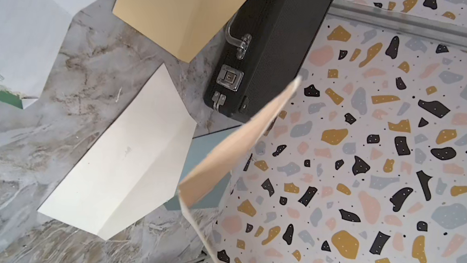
Q: If the photo were mistakenly rotated 180 degrees and then flipped top-to-bottom, which side of centre would the cream envelope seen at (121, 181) be on, right or left?
A: right
Q: Which way should the gripper drift, right or left, to steer clear of the cream envelope?
A: right
